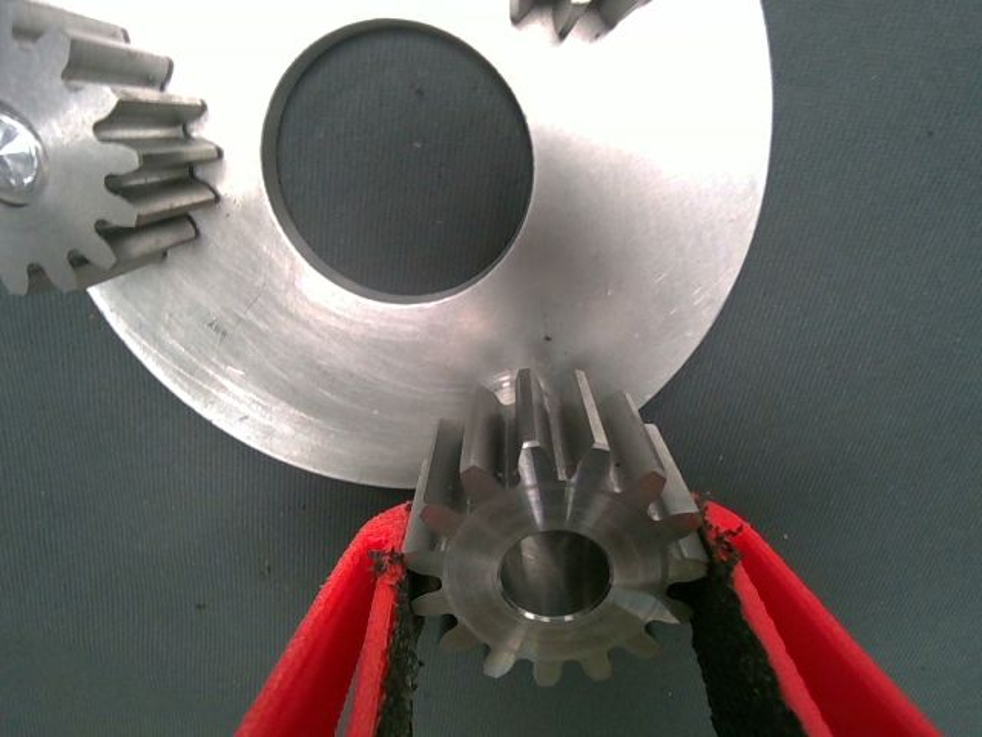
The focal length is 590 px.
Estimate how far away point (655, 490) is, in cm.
7.6
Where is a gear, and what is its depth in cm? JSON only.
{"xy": [554, 525], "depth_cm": 7.7}
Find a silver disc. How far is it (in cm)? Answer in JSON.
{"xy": [332, 375], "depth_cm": 12.8}
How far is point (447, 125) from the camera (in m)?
0.116
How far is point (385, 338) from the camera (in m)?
0.125
